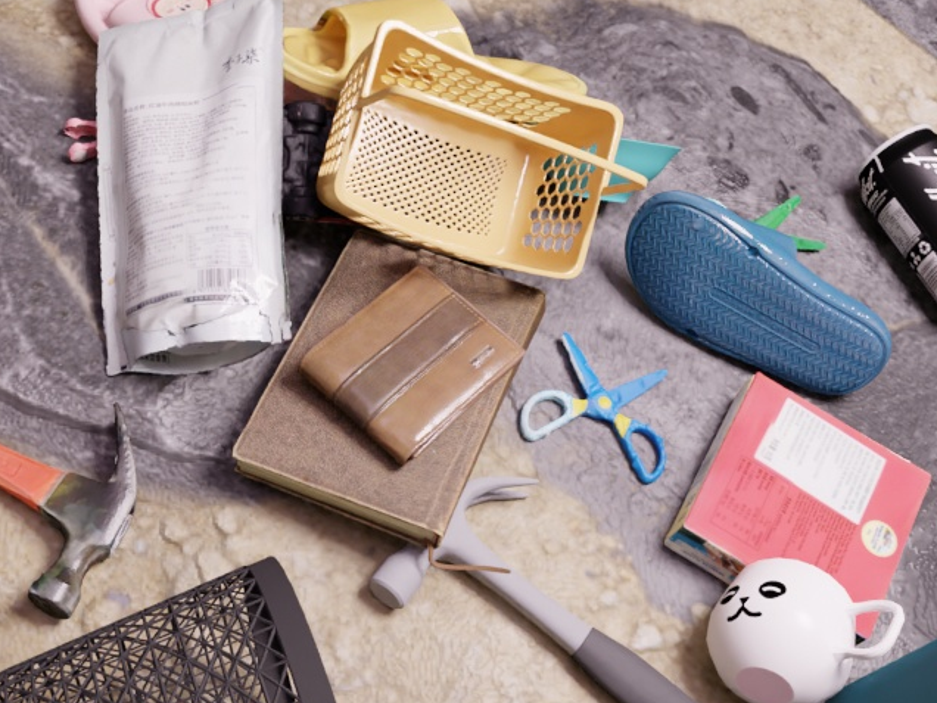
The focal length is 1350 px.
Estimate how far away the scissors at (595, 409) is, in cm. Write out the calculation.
Edge pixels: (519, 409), (666, 463)
True size parallel to the image plane ≈ 11.1 cm
Apparent size = √((666 - 519)² + (463 - 409)²) = 157 px
Distance from the camera = focal length · true size / apparent size = 1350 · 11.1 / 157 = 95.4 cm
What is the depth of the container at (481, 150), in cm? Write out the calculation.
Edge pixels: (348, 73), (642, 188)
True size parallel to the image plane ≈ 20.8 cm
Apparent size = √((642 - 348)² + (188 - 73)²) = 316 px
Distance from the camera = focal length · true size / apparent size = 1350 · 20.8 / 316 = 88.9 cm
